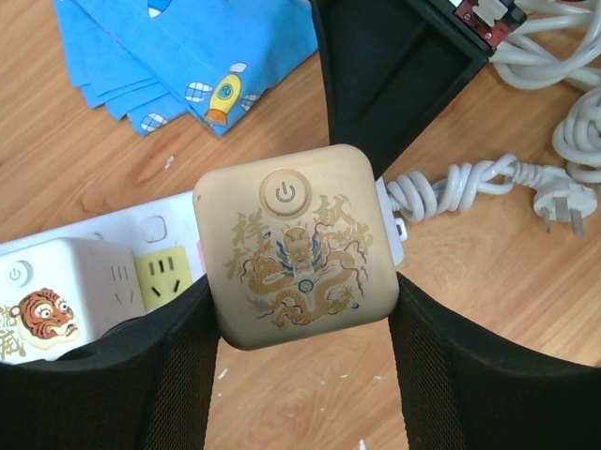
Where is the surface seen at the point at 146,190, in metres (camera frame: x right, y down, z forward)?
(-0.111, -0.025, 0.295)

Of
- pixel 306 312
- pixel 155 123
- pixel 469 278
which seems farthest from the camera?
pixel 155 123

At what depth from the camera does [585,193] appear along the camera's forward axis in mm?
232

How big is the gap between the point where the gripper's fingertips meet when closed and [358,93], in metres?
0.076

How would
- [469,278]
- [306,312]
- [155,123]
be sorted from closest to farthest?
[306,312] < [469,278] < [155,123]

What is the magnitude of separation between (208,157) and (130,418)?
0.786 ft

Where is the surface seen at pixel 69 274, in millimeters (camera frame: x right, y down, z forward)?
(-110, 23, 194)

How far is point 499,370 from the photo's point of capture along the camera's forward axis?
0.064m

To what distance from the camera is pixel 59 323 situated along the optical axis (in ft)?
0.627

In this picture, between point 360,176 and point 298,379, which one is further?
point 298,379

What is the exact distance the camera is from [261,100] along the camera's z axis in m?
0.295

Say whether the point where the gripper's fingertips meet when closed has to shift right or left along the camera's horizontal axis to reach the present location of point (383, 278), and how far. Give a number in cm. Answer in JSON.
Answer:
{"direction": "right", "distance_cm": 2.1}

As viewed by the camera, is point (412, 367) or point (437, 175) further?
point (437, 175)

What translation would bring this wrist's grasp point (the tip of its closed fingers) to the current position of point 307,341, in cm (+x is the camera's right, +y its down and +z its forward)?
(0.1, 5.6, 11.4)

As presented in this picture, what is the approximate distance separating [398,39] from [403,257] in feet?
0.496

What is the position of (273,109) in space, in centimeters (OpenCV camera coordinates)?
(-1.9, -8.3, 29.3)

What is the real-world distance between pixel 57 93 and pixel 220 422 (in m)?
0.272

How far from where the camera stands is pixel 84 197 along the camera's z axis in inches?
11.80

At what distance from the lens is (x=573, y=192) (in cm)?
23.2

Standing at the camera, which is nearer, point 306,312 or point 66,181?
point 306,312

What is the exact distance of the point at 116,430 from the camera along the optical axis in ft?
0.219

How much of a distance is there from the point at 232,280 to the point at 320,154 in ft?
0.152

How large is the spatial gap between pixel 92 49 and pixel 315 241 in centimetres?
28.0

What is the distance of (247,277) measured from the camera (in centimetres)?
11.9

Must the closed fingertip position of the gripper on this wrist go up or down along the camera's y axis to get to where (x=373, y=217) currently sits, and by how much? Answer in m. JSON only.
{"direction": "up", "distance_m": 0.022}

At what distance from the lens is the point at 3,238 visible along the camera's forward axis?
0.302 m

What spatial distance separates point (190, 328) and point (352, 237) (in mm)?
52
